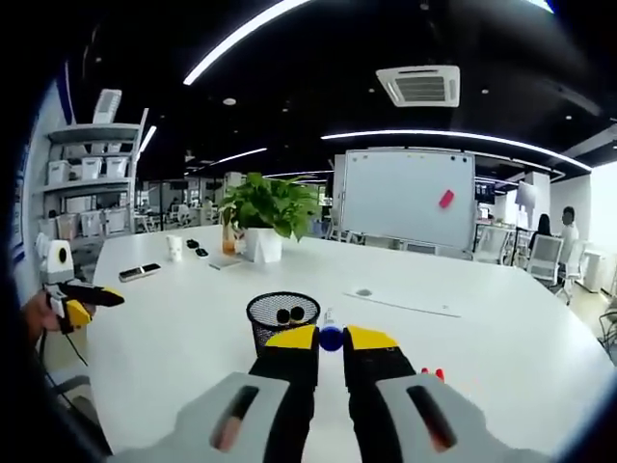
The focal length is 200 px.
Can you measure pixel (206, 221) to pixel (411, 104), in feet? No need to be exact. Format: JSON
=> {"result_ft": 18}
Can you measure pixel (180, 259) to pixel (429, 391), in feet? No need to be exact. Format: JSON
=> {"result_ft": 3}
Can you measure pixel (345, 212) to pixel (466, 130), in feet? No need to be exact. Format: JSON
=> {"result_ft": 11}
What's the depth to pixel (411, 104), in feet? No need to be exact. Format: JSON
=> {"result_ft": 7}
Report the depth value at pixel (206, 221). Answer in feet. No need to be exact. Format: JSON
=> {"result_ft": 17}
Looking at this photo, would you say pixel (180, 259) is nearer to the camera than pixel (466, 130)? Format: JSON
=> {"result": true}
